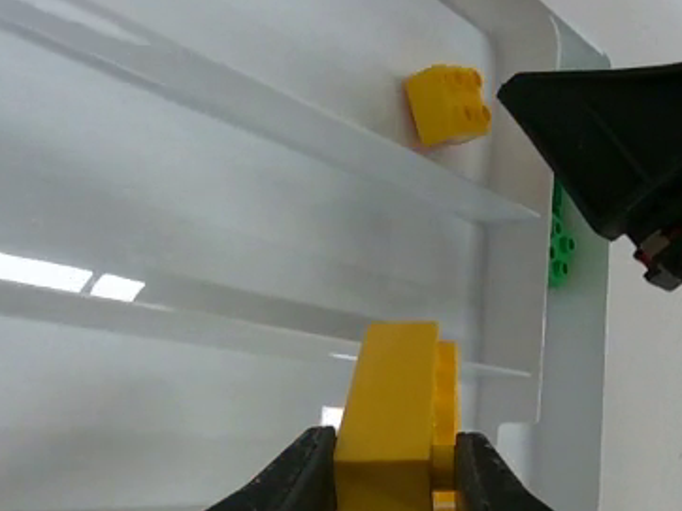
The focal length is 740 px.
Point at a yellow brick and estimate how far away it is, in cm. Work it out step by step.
Pixel: (451, 114)
Endpoints: (438, 64), (459, 143)
Apparent size = √((459 − 438)² + (143 − 64)²) = 82 px
True size ≈ 3.5 cm
Depth = focal length × true size ÷ apparent size = 740 × 3.5 ÷ 82 = 31.6 cm
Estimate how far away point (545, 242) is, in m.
0.36
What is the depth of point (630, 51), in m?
0.53
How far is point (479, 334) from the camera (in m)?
0.38
